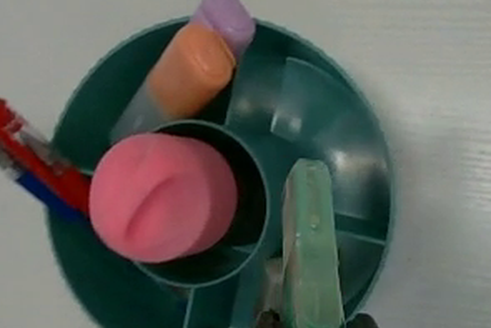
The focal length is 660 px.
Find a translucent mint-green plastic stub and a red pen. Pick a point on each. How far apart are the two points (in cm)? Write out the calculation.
Translucent mint-green plastic stub: pixel (313, 315), depth ~ 13.7 cm
Red pen: pixel (32, 150), depth ~ 25.1 cm
Offset in the image plane ~ 12.2 cm
Depth offset = 25.1 - 13.7 = 11.4 cm
Distance = sqrt(offset in the image plane**2 + depth offset**2) = sqrt(12.2**2 + 11.4**2) = 16.7 cm
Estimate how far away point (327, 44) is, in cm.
34.4
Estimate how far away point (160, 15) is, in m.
0.357
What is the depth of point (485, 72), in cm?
33.4
